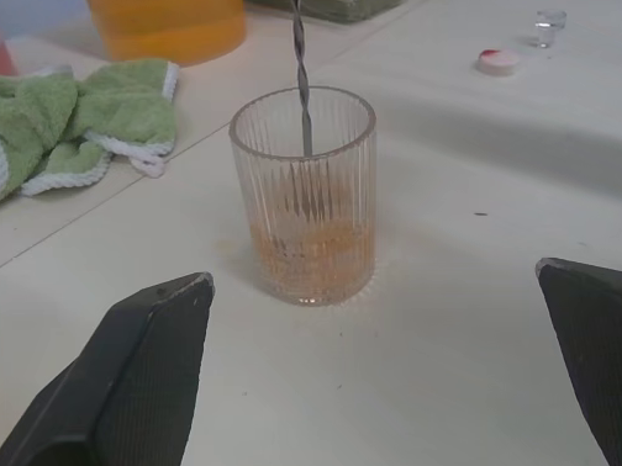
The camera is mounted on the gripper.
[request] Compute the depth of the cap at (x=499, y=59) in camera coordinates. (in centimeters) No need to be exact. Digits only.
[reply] 44
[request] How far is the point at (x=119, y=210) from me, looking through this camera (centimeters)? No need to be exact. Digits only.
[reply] 34
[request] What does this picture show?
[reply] A clear ribbed glass with some pale orange liquid and a twisted metal stick in it stands on a white table between two dark gripper fingers.
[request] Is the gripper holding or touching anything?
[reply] No, the gripper's fingers are open and not holding anything.
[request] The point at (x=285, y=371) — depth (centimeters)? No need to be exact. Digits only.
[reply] 23
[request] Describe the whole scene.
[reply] A ribbed clear glass holding a little orange-tinted liquid and a twisted metal stick sits on a white surface, with dark gripper fingers open at the left and right edges. A crumpled green cloth with white edging lies on the left, and part of an orange container is behind it. Farther back on the right are a small round white and red item and a small clear object.
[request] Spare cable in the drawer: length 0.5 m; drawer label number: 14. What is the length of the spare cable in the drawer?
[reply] The spare cable is 0.5 m long.
